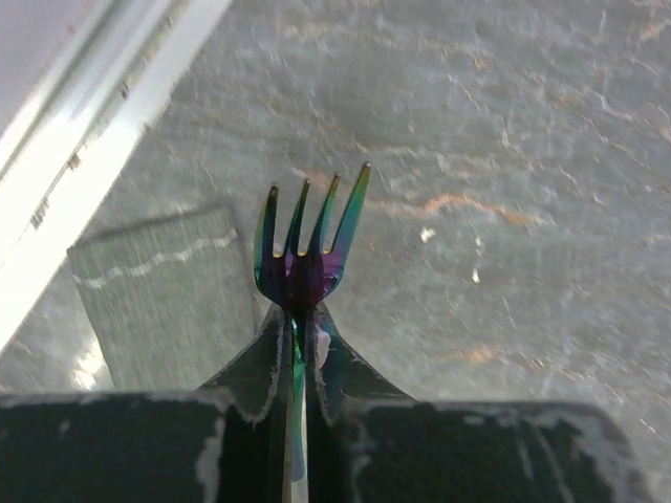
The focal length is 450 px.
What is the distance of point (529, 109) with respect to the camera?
0.32 m

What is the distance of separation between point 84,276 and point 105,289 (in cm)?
1.4

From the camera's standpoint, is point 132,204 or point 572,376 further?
point 572,376

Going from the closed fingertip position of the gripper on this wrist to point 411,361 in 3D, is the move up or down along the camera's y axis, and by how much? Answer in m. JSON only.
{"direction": "down", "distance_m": 0.056}

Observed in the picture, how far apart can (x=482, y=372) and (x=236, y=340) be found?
17.7 cm

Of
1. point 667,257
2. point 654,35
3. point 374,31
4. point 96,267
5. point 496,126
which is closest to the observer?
point 96,267

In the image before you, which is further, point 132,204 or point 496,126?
point 496,126

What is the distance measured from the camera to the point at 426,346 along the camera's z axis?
0.32 meters

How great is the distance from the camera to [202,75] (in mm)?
265

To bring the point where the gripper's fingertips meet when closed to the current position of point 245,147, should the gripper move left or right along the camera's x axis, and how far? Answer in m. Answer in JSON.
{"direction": "left", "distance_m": 0.043}

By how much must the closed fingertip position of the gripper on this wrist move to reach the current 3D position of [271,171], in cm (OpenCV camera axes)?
(-2.9, -6.9, 13.1)

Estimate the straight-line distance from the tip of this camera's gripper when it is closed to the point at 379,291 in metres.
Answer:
0.16

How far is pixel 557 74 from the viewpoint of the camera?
1.050 ft

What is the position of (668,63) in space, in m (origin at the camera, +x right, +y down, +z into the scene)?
(0.239, -0.135, 0.340)

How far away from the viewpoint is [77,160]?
0.835ft

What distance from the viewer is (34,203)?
25.4 centimetres

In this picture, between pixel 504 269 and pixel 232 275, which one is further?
pixel 504 269

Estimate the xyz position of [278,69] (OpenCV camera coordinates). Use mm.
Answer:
(-35, -111, 275)

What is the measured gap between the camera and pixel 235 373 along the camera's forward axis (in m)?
0.09

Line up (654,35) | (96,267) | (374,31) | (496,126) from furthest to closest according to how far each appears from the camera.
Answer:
(654,35), (496,126), (374,31), (96,267)

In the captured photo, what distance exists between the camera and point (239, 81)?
270 millimetres

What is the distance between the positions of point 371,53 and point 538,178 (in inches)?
5.68

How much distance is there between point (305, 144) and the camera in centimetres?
28.3

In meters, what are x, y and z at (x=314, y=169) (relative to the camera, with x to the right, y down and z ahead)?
(-0.014, -0.052, 0.286)

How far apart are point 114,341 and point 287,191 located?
13.9cm

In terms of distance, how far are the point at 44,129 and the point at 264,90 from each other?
0.427 feet

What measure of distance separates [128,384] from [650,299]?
37.8 cm
